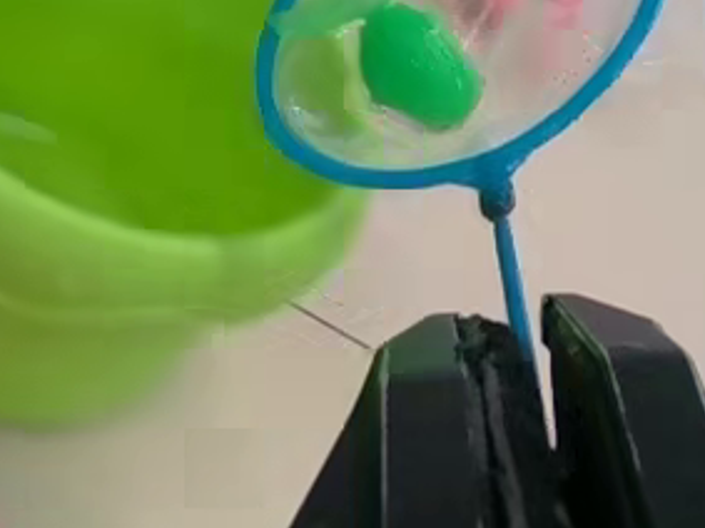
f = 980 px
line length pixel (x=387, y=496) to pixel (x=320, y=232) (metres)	0.13
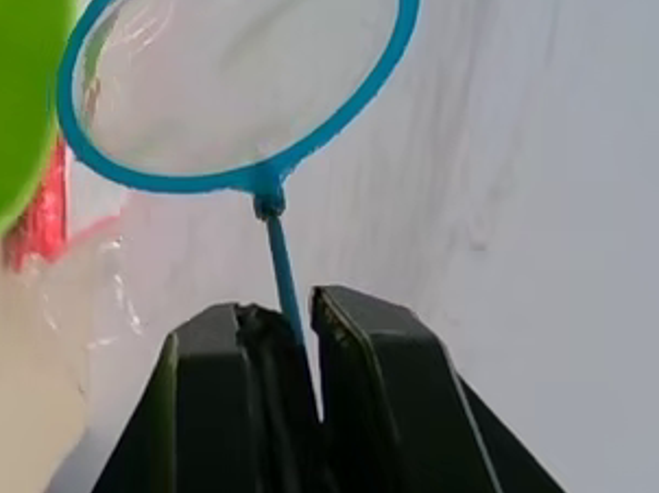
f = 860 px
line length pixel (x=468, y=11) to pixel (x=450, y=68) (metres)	0.04
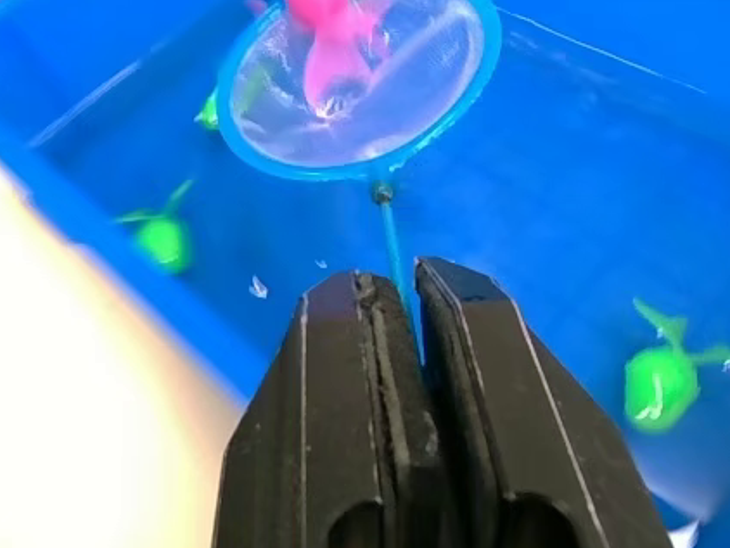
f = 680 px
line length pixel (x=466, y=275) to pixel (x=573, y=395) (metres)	0.02
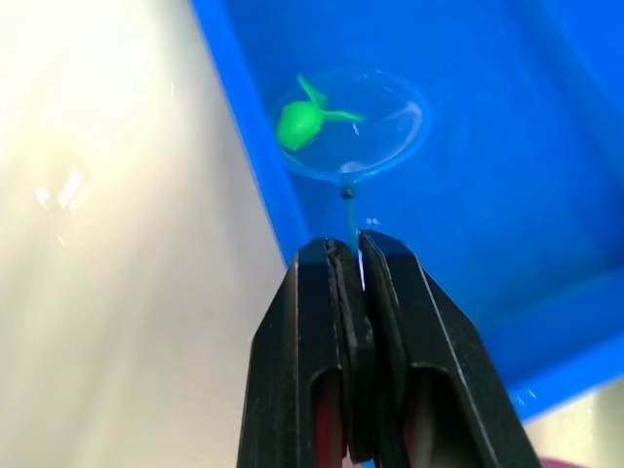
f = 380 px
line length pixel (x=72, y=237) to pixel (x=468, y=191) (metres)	0.21
